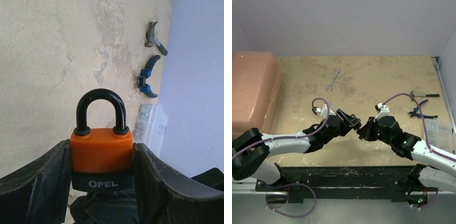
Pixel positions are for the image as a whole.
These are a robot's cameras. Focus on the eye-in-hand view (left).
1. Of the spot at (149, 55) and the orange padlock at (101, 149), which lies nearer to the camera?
orange padlock at (101, 149)
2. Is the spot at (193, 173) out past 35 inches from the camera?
no
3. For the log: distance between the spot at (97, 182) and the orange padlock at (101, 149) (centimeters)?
2.3
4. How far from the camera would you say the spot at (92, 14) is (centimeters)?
29.0
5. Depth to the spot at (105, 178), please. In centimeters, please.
13.2
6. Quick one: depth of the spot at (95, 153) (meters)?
0.128
